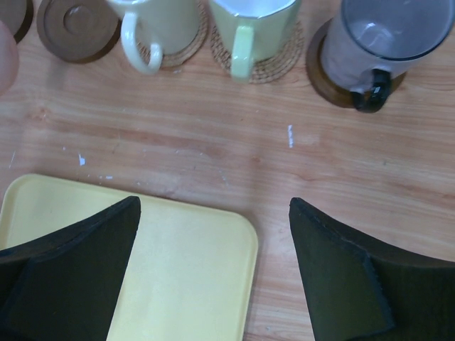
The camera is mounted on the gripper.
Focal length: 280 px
**Check: the pale green cup @ 254,28 lies to the left of the end effector?
Options: No | Yes**
No

**does the gripper's pointing line pass within 41mm of the woven tan coaster @ 267,70
Options: Yes | No**
No

**distance gripper fingertips→the dark coaster @ 78,30?
Options: 613mm | 326mm | 1151mm**
326mm

**Would the pale green cup @ 254,28 remain out ahead of the end effector after it moves 320mm forward?
Options: No | Yes**
No

**Please tell me the depth of the woven tan coaster @ 267,70 as seen from the camera.
Options: 319mm | 534mm**
319mm

